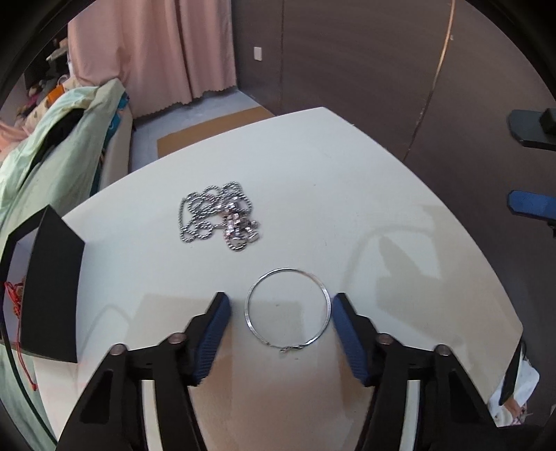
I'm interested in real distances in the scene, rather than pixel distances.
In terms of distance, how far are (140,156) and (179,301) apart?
1170mm

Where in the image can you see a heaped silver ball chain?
[219, 219]

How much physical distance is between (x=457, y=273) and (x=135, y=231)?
0.861 ft

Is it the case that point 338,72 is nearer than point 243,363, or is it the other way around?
point 243,363

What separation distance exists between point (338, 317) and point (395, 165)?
0.17 meters

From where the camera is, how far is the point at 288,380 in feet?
0.32

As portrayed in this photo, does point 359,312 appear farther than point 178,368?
Yes

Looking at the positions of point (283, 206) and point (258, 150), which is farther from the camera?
point (258, 150)

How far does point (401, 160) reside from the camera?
1.688 ft

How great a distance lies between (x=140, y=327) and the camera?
109mm

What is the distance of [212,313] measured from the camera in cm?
9.5

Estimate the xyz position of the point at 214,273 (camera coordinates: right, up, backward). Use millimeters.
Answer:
(-41, -20, -131)

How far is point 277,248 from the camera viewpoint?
140mm

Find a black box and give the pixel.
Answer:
(52,288)

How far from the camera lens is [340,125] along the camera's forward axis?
219 millimetres

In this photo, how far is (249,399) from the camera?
0.09 metres

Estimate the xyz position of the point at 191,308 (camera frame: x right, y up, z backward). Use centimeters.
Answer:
(-5.4, -4.1, -11.9)

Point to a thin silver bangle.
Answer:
[287, 309]

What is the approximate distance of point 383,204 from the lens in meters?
0.16

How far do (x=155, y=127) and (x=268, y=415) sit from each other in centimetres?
153.9
